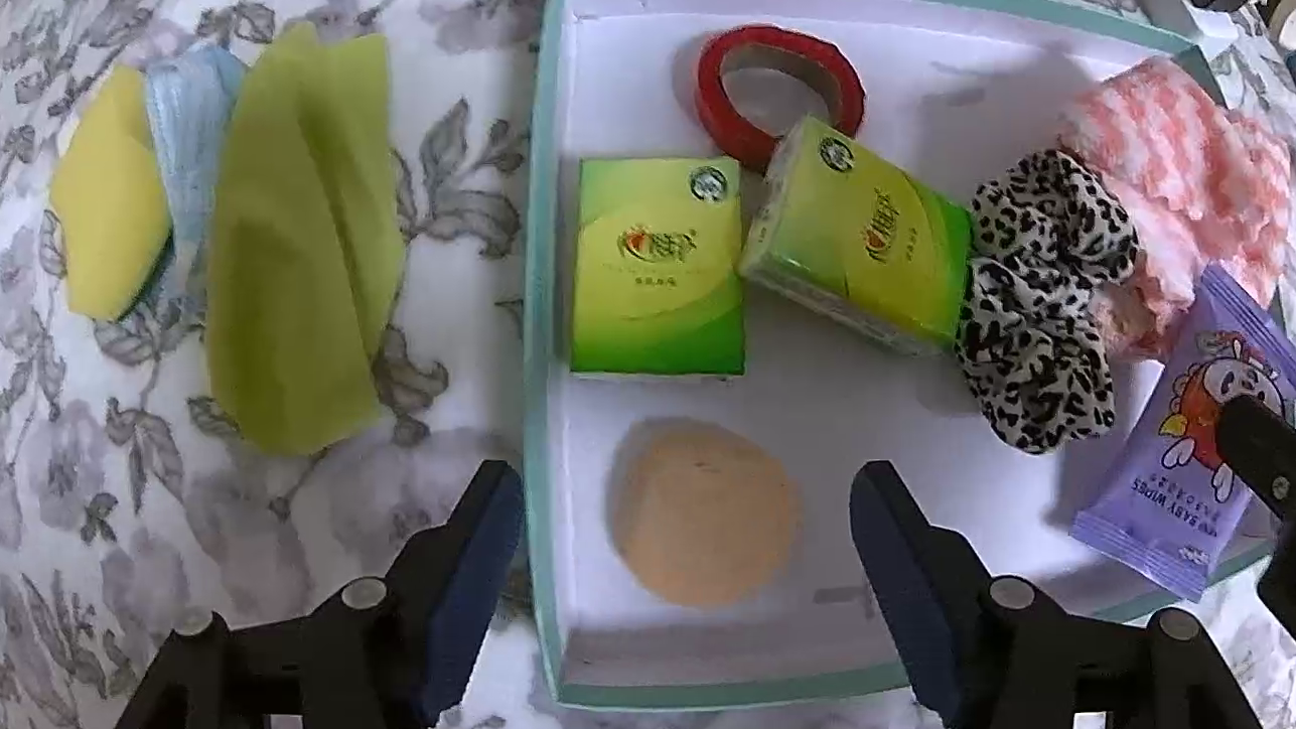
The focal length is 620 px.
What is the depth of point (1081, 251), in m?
0.158
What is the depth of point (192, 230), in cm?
15.4
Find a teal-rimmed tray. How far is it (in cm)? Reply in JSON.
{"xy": [540, 326], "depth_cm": 16.5}
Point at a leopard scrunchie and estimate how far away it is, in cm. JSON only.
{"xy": [1047, 296], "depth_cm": 16.6}
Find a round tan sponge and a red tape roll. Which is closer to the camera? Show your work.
Round tan sponge: pixel (703, 508), depth ≈ 16.4 cm
Red tape roll: pixel (779, 86), depth ≈ 21.0 cm
Compare the depths: 16.4 < 21.0
Answer: round tan sponge
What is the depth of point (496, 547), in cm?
9.4
